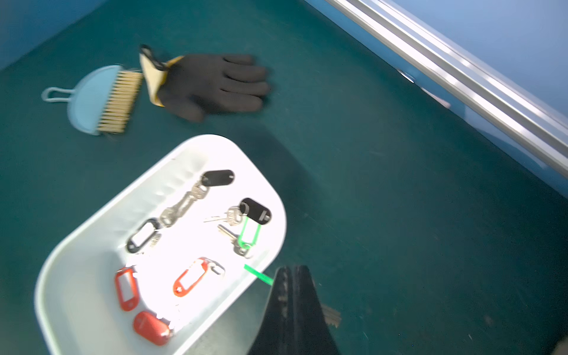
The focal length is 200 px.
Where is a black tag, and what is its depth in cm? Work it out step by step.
Pixel: (216, 178)
Edges: (201, 179), (234, 177)
Span in pixels = sqrt((234 - 201)^2 + (179 - 177)^2) = 33 px
True span ≈ 4.4 cm
Depth = focal length * true span / span in pixels = 200 * 4.4 / 33 = 26.7 cm
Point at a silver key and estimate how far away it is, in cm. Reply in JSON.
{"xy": [233, 216], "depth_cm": 27.8}
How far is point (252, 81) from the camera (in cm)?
32.4
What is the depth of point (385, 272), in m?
0.257
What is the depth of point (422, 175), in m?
0.292
